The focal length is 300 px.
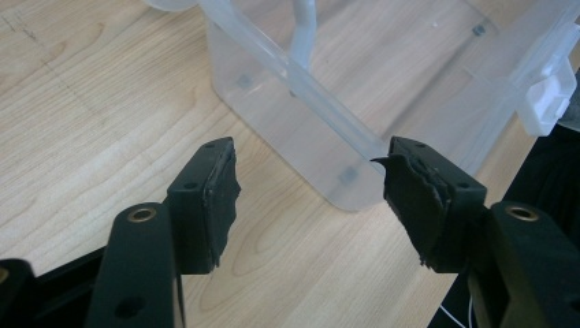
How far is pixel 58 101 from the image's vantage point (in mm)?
219

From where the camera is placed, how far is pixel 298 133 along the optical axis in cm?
24.6

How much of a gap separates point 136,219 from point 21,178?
0.625ft

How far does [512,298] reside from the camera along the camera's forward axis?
5.6 cm

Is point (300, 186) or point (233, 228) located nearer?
point (233, 228)

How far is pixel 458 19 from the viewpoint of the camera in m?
0.34

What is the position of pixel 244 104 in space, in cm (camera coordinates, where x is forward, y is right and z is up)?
(24.3, -3.8, 4.9)

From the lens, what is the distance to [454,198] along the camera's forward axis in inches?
2.88

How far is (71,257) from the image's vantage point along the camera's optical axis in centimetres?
18.8

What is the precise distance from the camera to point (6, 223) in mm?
188

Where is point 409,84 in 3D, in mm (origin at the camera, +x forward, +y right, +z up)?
(290, 117, 79)

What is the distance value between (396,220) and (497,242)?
7.15 inches

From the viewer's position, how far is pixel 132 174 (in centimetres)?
21.2

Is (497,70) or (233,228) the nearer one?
(233,228)

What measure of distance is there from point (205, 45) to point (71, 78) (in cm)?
10.7

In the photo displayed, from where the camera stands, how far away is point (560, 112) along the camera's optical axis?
0.22 metres

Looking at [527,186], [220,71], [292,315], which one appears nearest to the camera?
[292,315]

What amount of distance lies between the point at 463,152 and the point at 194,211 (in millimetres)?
157

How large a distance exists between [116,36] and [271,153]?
0.16m

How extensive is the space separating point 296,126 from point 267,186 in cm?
5.7

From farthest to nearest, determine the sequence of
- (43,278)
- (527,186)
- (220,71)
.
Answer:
1. (527,186)
2. (220,71)
3. (43,278)

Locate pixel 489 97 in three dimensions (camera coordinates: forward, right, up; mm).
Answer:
(190, 128, 43)
